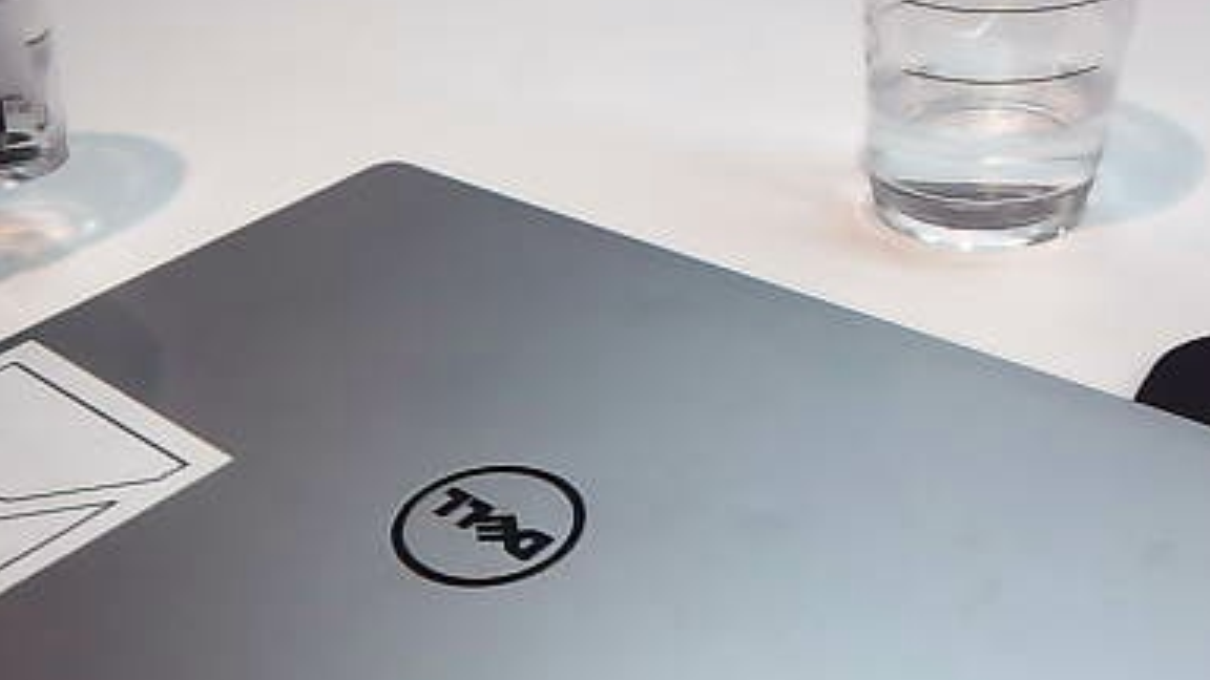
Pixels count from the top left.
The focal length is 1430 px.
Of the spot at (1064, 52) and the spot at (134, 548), the spot at (134, 548) is lower.
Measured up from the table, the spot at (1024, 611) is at 2.5 centimetres.
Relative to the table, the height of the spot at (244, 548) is 2.3 centimetres.
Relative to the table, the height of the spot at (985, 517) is 2.5 centimetres.
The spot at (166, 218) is 0.0 centimetres above the table.
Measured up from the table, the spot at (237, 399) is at 2.3 centimetres.
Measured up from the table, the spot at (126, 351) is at 2.2 centimetres.
